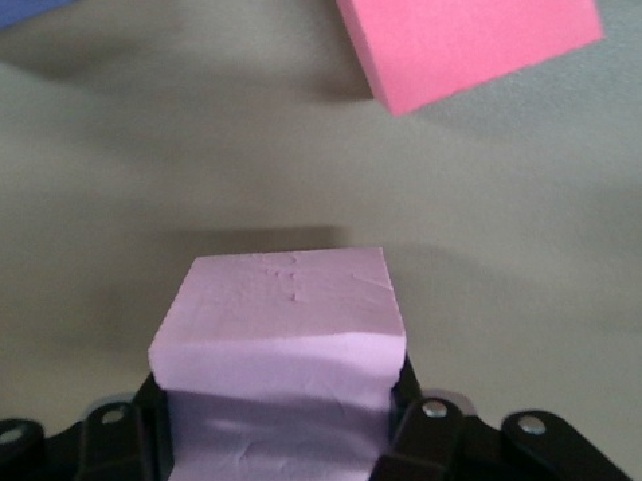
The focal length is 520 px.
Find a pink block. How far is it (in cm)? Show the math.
Location: (278, 351)
Edges: (152, 368), (399, 368)
Size in pixels = 399 - 152 = 247 px
True size ≈ 5.9 cm
Distance = focal length × true size / size in pixels = 520 × 5.9 / 247 = 12.4 cm
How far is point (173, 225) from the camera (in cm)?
20.6
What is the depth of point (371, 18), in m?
0.132
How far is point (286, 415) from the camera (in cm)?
12.6
